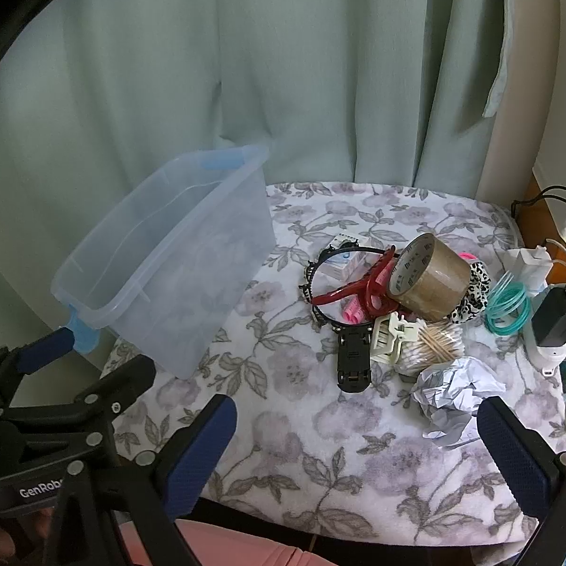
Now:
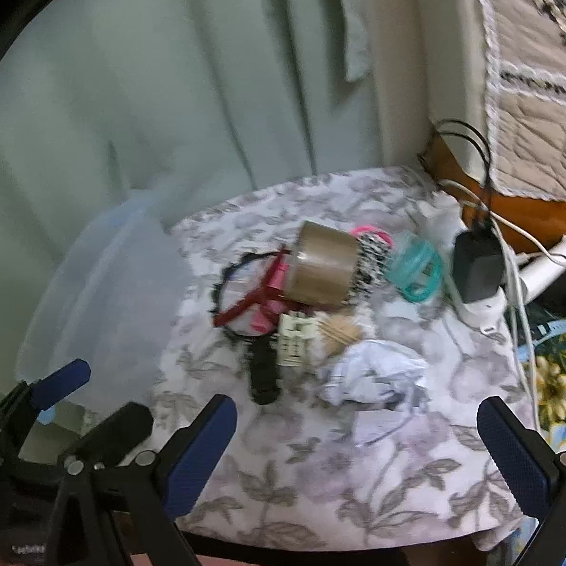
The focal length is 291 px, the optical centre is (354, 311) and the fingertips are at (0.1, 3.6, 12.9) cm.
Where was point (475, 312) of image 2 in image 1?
[544, 356]
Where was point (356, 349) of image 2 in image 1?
[461, 361]
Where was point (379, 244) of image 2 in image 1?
[484, 276]
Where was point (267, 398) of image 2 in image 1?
[356, 386]
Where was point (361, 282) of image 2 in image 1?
[470, 305]
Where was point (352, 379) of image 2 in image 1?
[456, 387]
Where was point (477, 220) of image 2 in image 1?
out of view
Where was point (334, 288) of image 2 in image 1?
[443, 303]
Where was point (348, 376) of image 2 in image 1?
[452, 384]
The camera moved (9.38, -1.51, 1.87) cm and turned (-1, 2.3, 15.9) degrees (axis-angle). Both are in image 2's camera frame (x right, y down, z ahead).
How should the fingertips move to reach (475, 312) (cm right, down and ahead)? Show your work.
In image 1: (544, 356)
Lens distortion: too large to triangulate
Depth: about 27.2 cm
Right of the camera: about 12.0 cm
Down from the camera: about 0.1 cm
Offset = (right, down, depth) - fingertips = (12.0, 0.1, 27.2) - (0.1, 3.6, 12.9) = (11.9, -3.5, 14.3) cm
If I closed now, would that point be between the fingertips? no
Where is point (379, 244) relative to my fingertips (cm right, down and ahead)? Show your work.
In image 1: (484, 276)
Lens distortion: too large to triangulate
Depth: about 29.4 cm
Right of the camera: about 2.6 cm
Down from the camera: about -6.9 cm
Offset = (right, down, depth) - fingertips = (2.6, -6.9, 29.4) - (0.1, 3.6, 12.9) = (2.5, -10.5, 16.5) cm
If I closed now, would that point be between the fingertips? no
